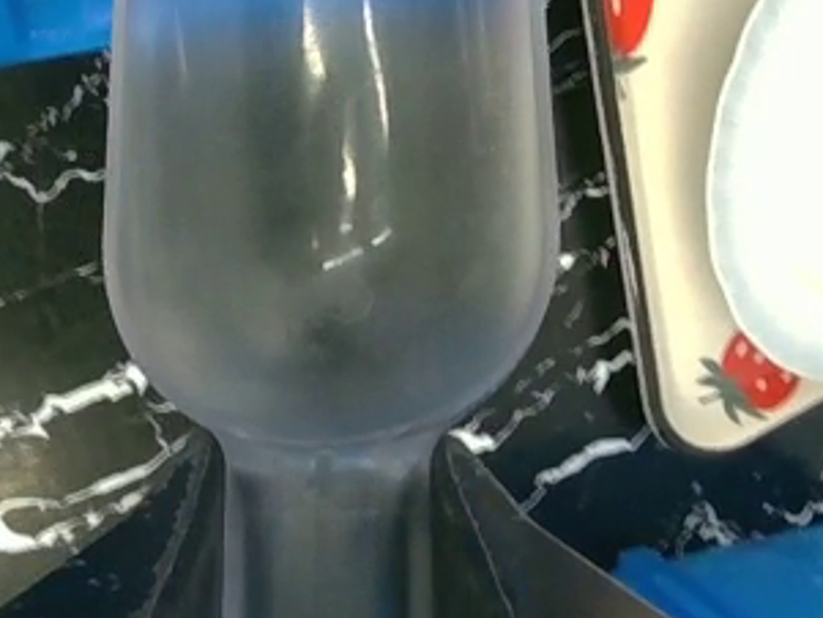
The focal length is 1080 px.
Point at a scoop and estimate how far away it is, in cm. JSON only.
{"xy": [334, 154], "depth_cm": 12.3}
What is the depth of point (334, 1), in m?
0.126
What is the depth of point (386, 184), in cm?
12.4
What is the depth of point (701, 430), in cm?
47.2
